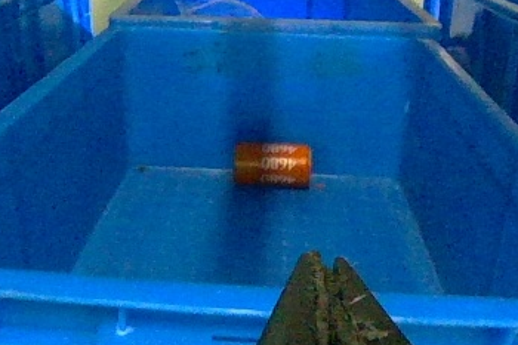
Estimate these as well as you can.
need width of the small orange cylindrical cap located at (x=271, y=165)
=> 4.4cm.
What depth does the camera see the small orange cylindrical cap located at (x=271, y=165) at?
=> 59.6cm.
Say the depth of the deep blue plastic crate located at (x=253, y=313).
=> 20.1cm.
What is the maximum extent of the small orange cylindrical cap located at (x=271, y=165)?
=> 7.8cm.
